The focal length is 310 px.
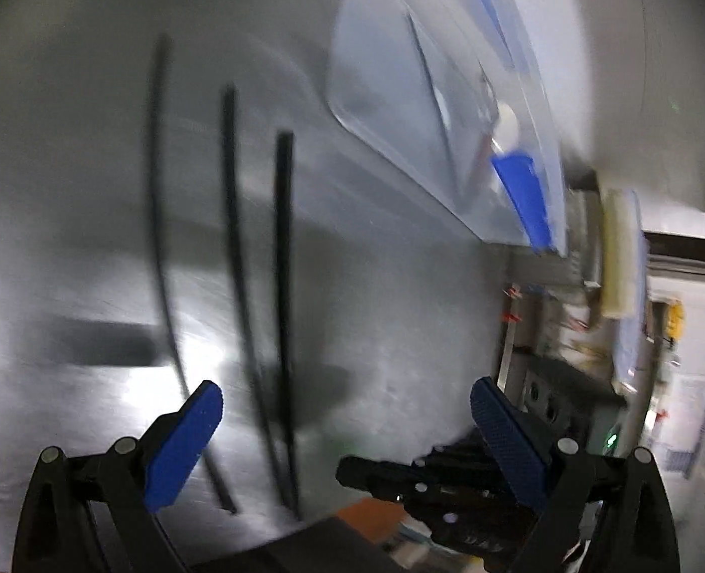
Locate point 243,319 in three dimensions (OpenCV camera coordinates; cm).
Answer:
(-5.4, 1.6, 14.5)

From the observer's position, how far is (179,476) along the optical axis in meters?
0.07

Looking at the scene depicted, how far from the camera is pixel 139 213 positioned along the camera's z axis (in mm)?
102

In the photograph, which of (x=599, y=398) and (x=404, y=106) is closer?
(x=599, y=398)

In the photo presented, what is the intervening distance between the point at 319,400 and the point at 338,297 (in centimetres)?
6.9

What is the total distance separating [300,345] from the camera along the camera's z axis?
17.5cm

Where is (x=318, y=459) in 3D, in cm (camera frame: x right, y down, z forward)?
(-2.3, 12.1, 19.2)

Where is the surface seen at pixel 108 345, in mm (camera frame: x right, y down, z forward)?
(-97, 22, 93)

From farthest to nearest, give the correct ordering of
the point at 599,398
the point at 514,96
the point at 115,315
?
1. the point at 514,96
2. the point at 599,398
3. the point at 115,315

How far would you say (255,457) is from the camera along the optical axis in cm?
15.1

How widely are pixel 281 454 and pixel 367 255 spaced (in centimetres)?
14.6

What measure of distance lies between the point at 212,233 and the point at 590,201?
2.522ft

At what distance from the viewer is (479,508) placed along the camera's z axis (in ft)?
0.36

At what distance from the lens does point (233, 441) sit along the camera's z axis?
14.0 cm

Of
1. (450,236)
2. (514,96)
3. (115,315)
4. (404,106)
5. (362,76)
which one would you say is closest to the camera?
(115,315)

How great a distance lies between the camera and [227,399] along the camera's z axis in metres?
0.14

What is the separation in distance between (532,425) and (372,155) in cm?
20.4

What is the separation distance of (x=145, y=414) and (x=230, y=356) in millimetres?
52

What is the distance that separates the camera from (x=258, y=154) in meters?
0.14

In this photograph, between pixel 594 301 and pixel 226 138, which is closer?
pixel 226 138

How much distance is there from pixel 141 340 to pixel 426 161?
28.1cm

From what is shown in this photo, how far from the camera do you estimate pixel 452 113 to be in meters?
0.34

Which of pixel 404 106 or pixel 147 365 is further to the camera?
pixel 404 106
